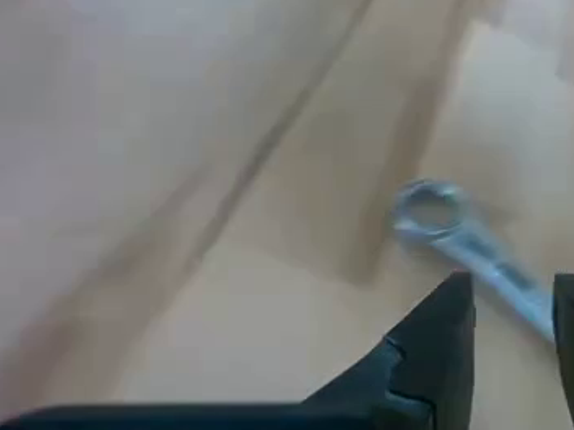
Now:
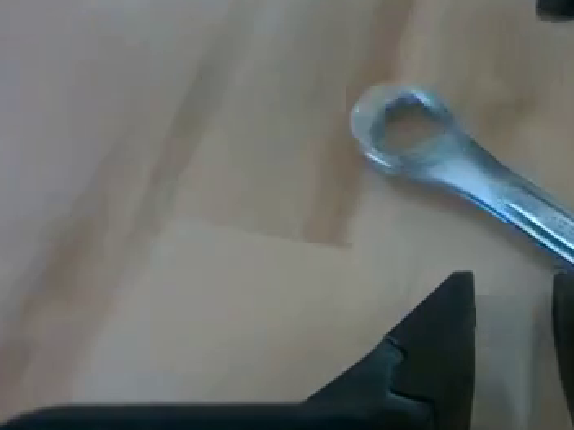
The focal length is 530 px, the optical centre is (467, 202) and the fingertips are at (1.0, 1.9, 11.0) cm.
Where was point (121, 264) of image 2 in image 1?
[178, 273]
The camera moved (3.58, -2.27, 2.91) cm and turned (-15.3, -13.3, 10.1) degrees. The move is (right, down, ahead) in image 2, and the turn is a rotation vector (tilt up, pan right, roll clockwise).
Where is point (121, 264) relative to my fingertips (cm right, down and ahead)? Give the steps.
Match in image 1: (178, 273)
Lens distortion: small
With the camera's turn undone = (178, 273) rotated by (15.3, 13.3, -10.1) degrees = (327, 166)
Parallax in x = 327 - 121 = 206 px
Pixels from centre = 327 - 467 = -140 px
Depth = (focal length · move right - pixels from centre · move ahead) / parallax = (530 · 3.58 - (-140) · 2.91) / 206 = (1897.4 - (-407.4)) / 206 = 2304.8 / 206 = 11.2 cm
Right of the camera = (x - centre x) · depth / focal length = (121 - 467) · 11.2 / 530 = -7.3 cm
Down from the camera = (y - centre y) · depth / focal length = (264 - 202) · 11.2 / 530 = 1.3 cm
Offset = (right, down, depth) - fingertips = (-7.3, 1.3, 11.2) - (1.0, 1.9, 11.0) = (-8.3, -0.6, 0.2) cm
If I closed now, would that point be between the fingertips? no
